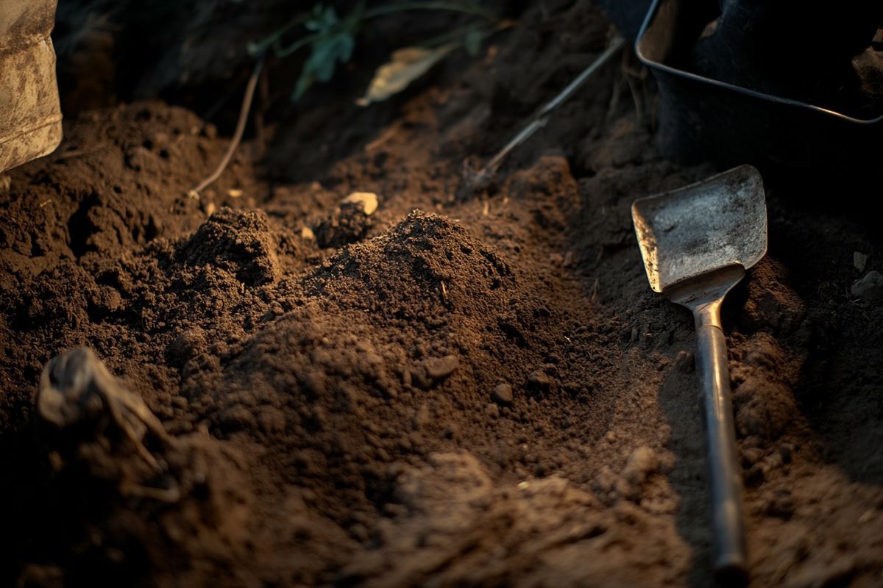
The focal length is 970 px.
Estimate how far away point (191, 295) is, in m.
0.639
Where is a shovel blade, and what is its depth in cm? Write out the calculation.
Pixel: (702, 228)
Opposite edges: (642, 254), (764, 199)
Span in the image = √((764 − 642)² + (254 − 199)²) = 134 px
True span ≈ 9.0 cm
Distance from the camera = focal length × true span ÷ span in the image = 970 × 9.0 ÷ 134 = 65.1 cm
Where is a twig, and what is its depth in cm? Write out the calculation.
Pixel: (549, 107)
Opposite edges: (477, 176), (623, 39)
Span in the image = √((623 − 477)² + (176 − 39)²) = 200 px
True span ≈ 15.9 cm
Distance from the camera = focal length × true span ÷ span in the image = 970 × 15.9 ÷ 200 = 77.1 cm
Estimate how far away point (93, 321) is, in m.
0.641
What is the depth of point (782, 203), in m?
0.670
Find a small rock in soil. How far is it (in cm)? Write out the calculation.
Pixel: (347, 221)
Opposite edges: (318, 245), (375, 195)
Span in the image = √((375 − 318)² + (245 − 195)²) = 76 px
True span ≈ 5.5 cm
Distance from the camera = focal length × true span ÷ span in the image = 970 × 5.5 ÷ 76 = 70.2 cm
